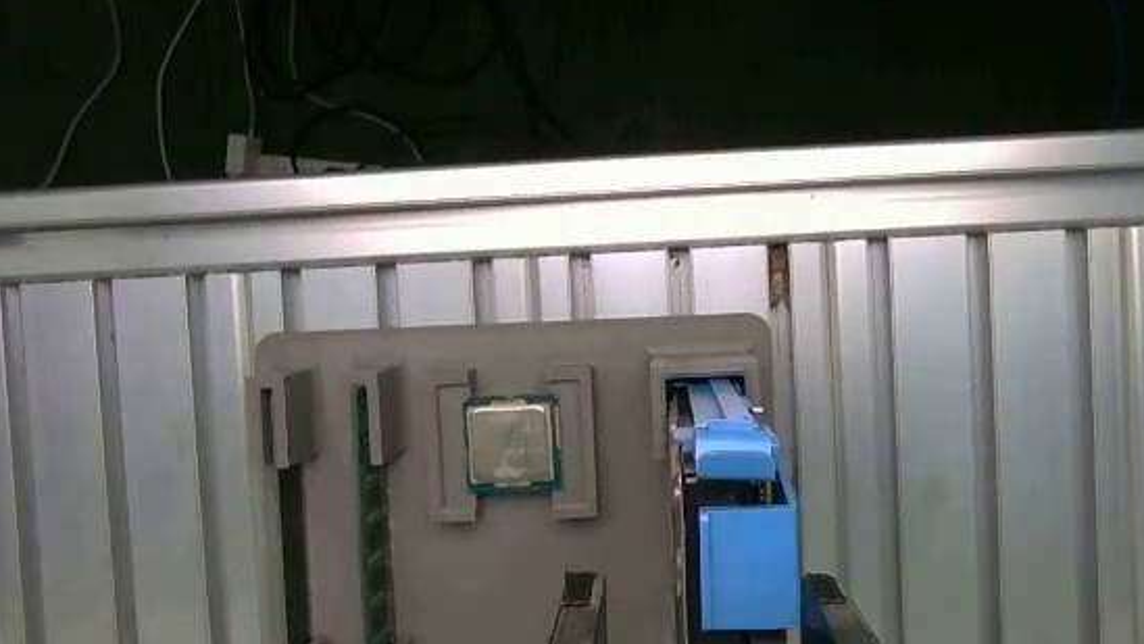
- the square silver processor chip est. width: 34 mm
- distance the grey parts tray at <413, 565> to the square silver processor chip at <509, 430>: 73 mm
